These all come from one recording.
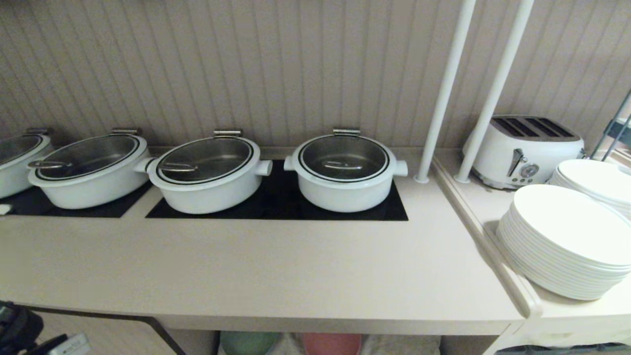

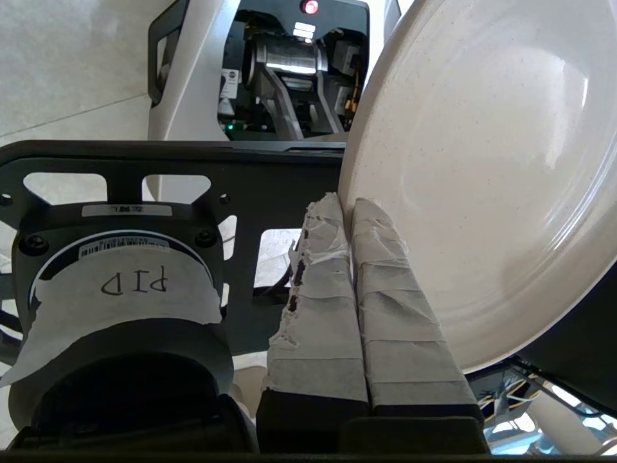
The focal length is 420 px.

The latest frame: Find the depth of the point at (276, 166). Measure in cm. As far as I can tell, the point at (276, 166) is 23.1 cm from the camera.
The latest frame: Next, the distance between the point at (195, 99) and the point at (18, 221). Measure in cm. The Euclidean distance from the point at (195, 99) to the point at (18, 221) measures 71.7 cm.
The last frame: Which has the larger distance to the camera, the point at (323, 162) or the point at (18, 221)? Checking the point at (323, 162) against the point at (18, 221), the farther from the camera turns out to be the point at (323, 162).
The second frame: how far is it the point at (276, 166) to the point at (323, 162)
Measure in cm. Measured point to point, the point at (276, 166) and the point at (323, 162) are 2.8 cm apart.
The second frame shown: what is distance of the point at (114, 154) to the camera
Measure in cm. The point at (114, 154) appears at a camera distance of 20.1 cm.
